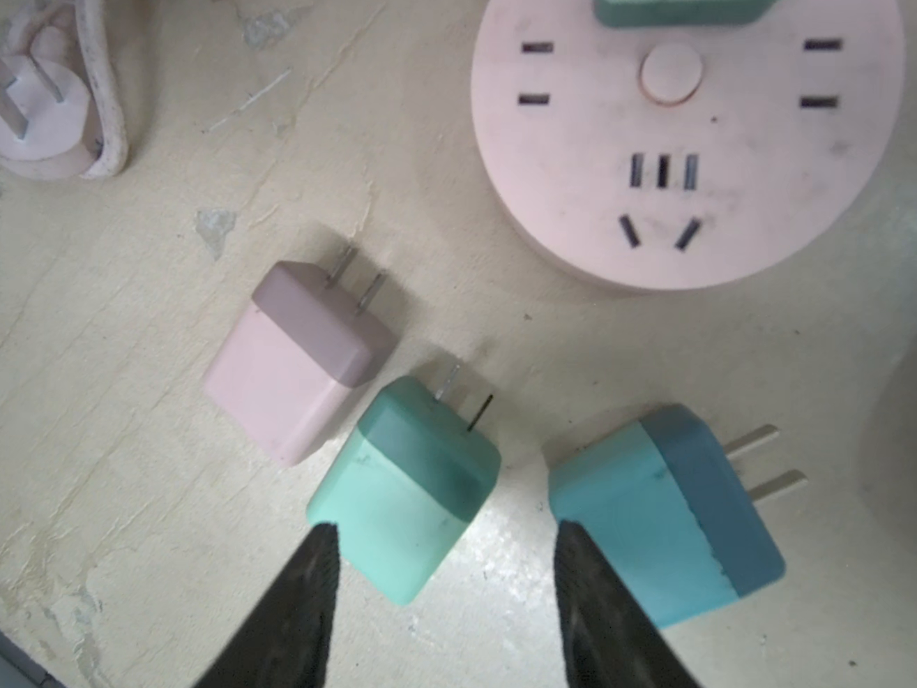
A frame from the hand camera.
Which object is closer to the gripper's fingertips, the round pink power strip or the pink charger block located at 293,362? The pink charger block
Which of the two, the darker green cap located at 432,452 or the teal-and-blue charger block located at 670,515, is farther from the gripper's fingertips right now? The teal-and-blue charger block
